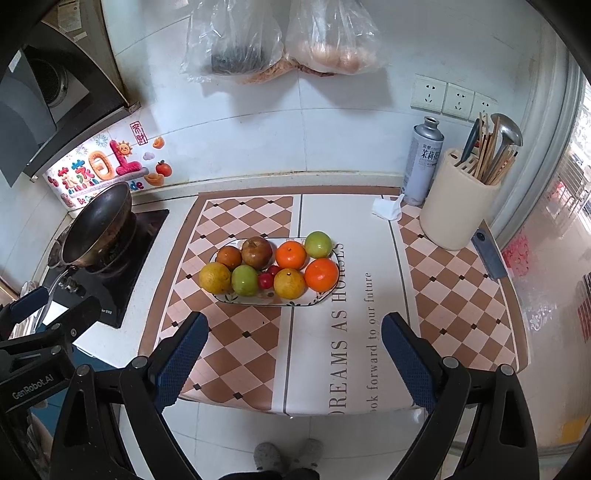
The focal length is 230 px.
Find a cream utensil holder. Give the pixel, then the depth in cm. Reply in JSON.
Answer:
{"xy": [456, 201], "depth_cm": 37.4}

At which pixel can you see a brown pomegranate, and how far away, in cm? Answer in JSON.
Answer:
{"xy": [257, 252], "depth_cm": 44.2}

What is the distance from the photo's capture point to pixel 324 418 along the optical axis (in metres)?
0.878

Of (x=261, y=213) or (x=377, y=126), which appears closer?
(x=377, y=126)

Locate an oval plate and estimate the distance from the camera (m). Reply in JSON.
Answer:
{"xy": [318, 297], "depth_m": 0.417}

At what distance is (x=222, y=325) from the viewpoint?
42.0cm

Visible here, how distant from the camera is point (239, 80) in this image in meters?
0.363

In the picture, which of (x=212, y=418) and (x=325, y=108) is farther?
(x=212, y=418)

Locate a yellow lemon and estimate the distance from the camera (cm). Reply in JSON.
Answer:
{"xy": [215, 278], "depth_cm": 39.9}

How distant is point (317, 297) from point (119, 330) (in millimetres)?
492

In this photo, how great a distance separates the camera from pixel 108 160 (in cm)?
55.1

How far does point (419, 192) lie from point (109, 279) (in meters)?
0.908

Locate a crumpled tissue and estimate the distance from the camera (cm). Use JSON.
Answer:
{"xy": [388, 209], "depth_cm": 54.7}

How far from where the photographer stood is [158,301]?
1.517 ft

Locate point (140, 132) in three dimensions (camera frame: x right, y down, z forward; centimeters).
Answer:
(-45.1, -34.9, 48.7)

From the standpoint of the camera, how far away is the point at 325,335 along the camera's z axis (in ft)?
1.289

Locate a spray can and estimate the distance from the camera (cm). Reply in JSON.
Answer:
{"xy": [423, 163], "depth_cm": 45.3}

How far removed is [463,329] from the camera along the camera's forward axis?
35.3cm

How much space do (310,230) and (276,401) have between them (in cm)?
37.8

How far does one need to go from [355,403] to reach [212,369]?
26.4 centimetres

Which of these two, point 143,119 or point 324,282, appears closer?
point 324,282

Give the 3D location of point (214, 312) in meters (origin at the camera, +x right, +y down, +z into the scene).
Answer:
(-0.164, 0.126, 0.439)

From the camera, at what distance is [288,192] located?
634 mm
